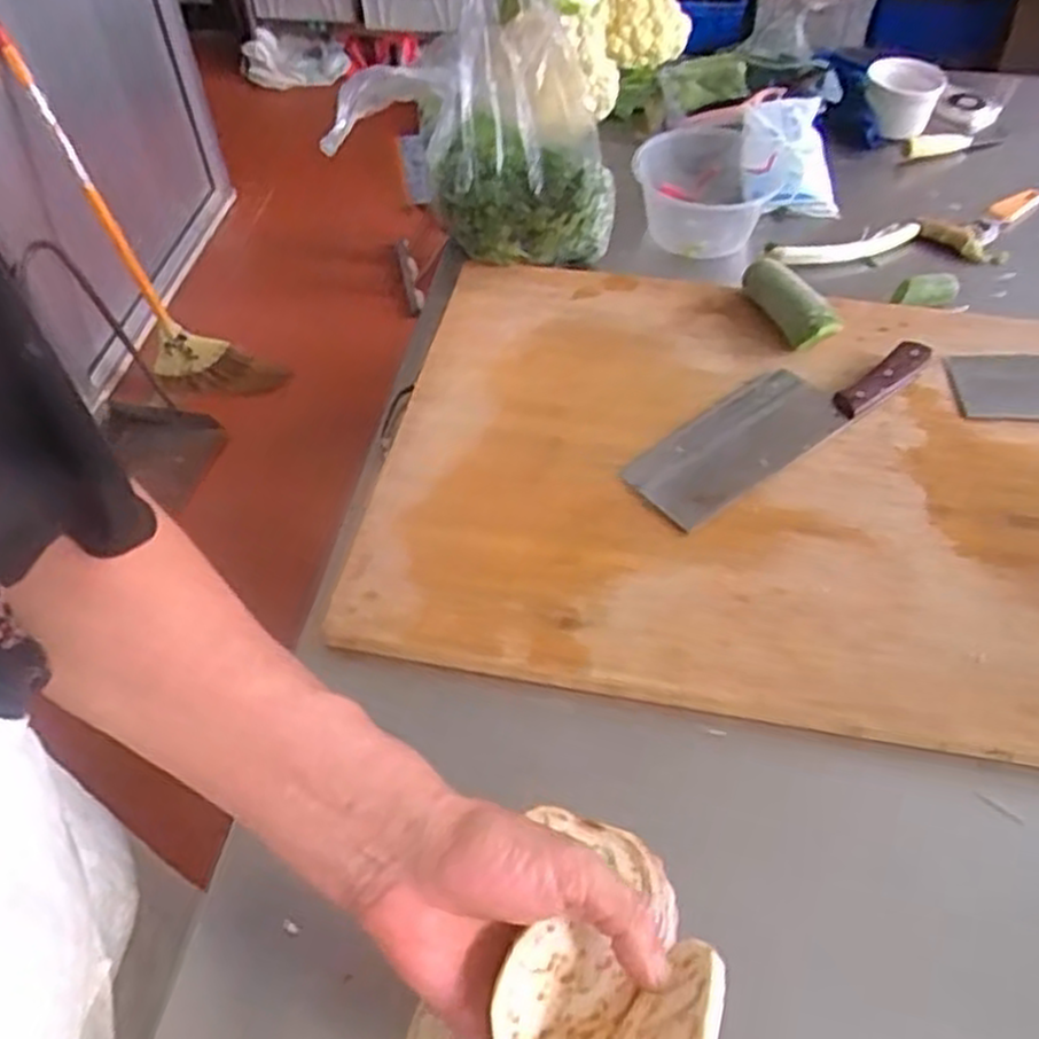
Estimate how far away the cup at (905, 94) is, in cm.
116.1
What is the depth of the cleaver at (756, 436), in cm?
82.3
